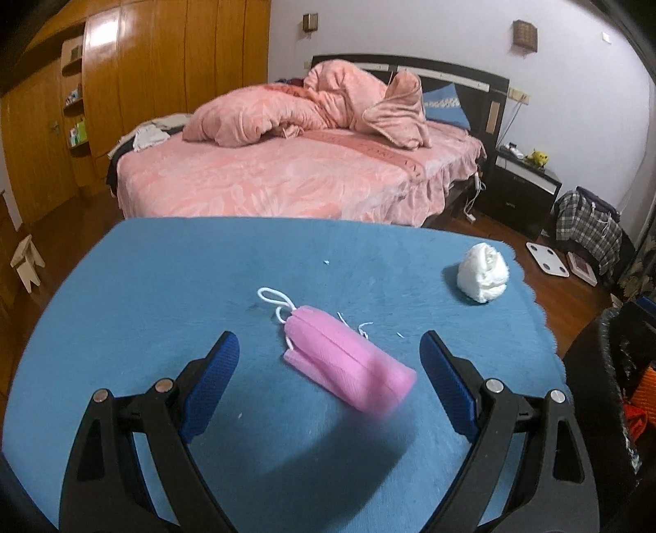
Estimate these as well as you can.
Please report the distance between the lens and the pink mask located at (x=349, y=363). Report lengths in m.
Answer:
0.143 m
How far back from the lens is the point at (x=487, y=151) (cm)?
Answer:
140.8 cm
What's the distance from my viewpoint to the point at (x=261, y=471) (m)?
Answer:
0.105 m
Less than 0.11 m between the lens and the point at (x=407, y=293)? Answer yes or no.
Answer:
no
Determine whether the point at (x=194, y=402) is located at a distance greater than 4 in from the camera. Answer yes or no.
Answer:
no
